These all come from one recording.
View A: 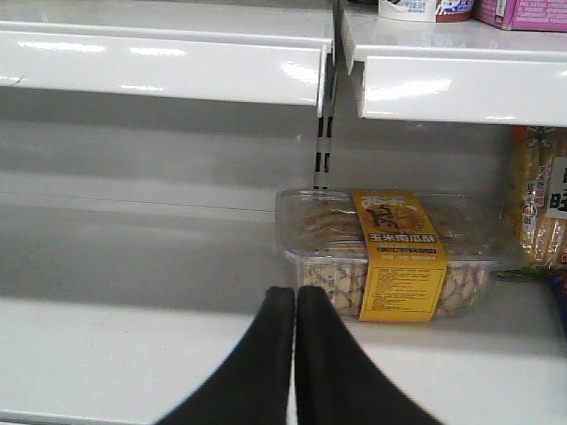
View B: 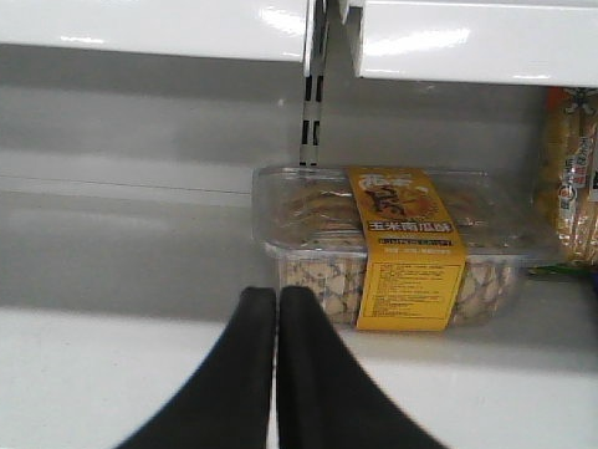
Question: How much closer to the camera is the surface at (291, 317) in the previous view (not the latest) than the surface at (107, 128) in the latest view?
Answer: 0.559 m

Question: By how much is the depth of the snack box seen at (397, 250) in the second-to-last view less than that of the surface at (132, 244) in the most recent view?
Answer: 0.157 m

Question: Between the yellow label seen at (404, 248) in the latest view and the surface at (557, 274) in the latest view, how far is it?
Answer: About 0.224 m

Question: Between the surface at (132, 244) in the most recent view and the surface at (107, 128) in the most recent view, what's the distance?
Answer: About 0.138 m

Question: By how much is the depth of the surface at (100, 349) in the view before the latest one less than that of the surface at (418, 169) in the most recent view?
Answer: 0.113 m

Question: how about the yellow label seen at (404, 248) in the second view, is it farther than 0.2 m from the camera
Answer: Yes

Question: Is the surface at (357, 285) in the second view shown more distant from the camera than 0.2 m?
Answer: Yes

